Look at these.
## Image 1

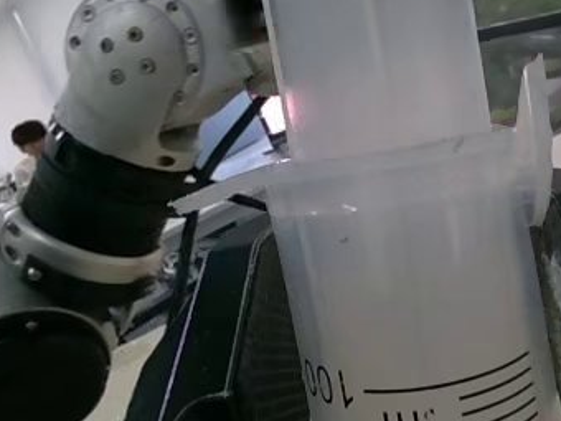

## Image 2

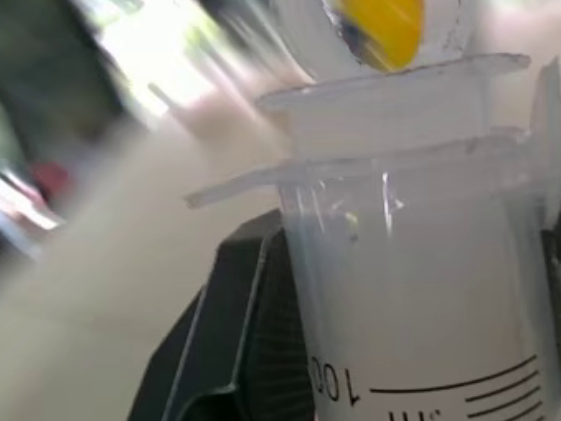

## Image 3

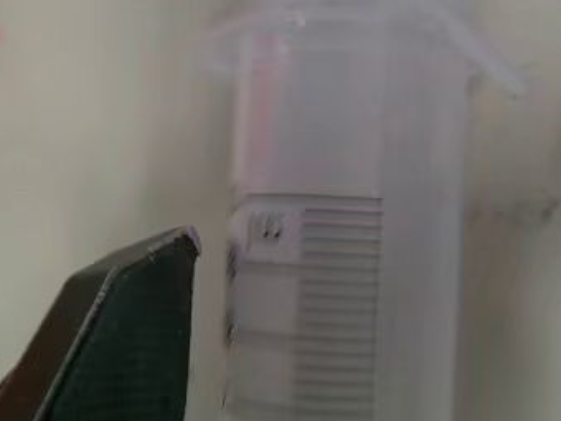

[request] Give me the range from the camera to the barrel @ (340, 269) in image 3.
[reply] About 0.091 metres from the camera.
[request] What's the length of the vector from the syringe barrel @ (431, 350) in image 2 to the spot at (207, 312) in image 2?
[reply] Estimated: 0.028 metres.
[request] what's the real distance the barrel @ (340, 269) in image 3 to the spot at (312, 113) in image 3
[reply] Estimated: 0.023 metres.
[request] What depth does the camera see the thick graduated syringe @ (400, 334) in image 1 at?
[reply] Roughly 0.077 metres from the viewpoint.
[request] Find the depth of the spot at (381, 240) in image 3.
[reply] 0.090 metres.
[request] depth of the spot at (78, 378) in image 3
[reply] Approximately 0.069 metres.
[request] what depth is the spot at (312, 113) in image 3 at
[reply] Approximately 0.093 metres.
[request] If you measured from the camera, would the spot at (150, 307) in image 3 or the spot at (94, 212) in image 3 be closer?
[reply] The spot at (150, 307) in image 3 is closer.
